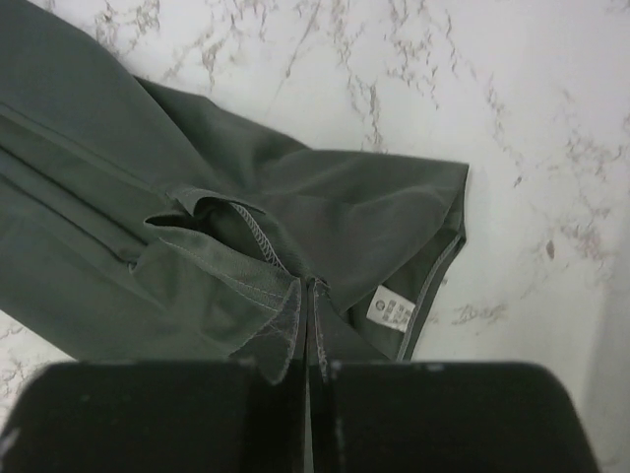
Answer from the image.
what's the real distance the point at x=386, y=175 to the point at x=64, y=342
Around 26.7 cm.
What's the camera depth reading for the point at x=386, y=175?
Around 28.8 cm.
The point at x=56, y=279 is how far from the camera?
Around 28.9 cm.
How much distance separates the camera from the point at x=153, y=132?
Around 29.6 cm.
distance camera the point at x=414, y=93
Around 31.4 cm.
